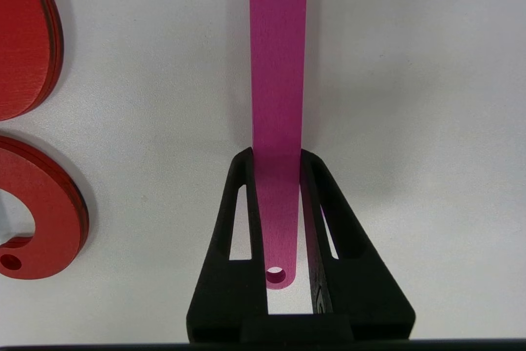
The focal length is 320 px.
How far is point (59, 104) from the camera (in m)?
0.12
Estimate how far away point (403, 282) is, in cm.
15.6
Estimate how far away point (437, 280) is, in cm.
15.4
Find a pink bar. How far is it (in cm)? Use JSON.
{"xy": [277, 87], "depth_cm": 10.2}
